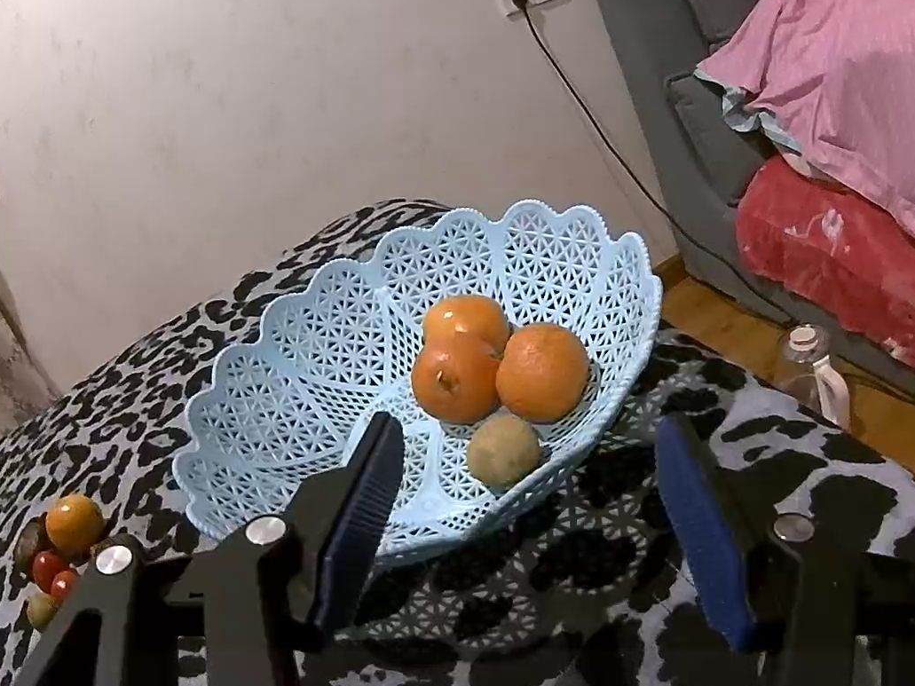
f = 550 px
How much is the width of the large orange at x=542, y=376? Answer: That'd be about 3.3 centimetres.
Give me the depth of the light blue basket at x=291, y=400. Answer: The camera is 26.1 centimetres from the light blue basket at x=291, y=400.
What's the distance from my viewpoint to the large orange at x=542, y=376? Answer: 20.2 centimetres or so.
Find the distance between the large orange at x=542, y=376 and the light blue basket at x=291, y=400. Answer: About 14.3 centimetres, straight-line.
